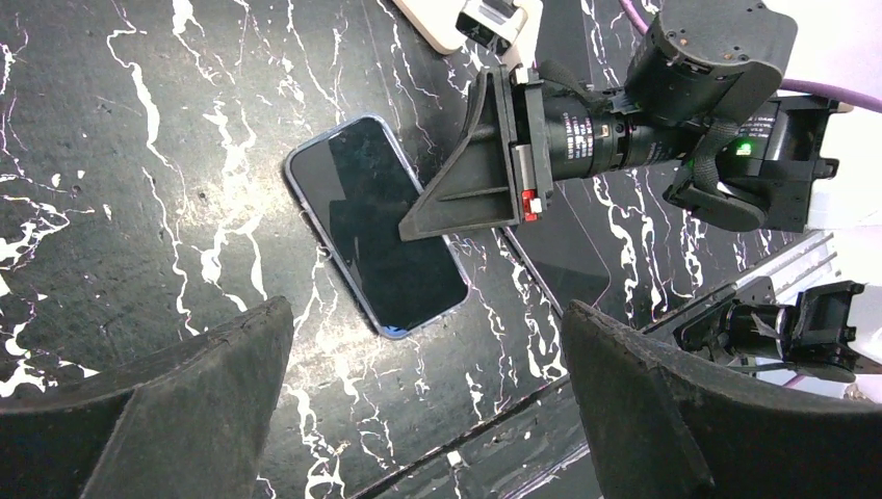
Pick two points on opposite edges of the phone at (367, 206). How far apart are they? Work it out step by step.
Real size ≈ 15.6 cm
Edges: (327, 133), (430, 322)
Size in pixels = sqrt((430 - 327)^2 + (322 - 133)^2) = 215 px
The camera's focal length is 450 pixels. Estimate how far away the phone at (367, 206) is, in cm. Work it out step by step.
Distance = focal length * real size / size in pixels = 450 * 15.6 / 215 = 32.7 cm
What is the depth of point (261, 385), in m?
0.122
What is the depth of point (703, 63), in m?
0.221
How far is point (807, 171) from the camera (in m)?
0.255
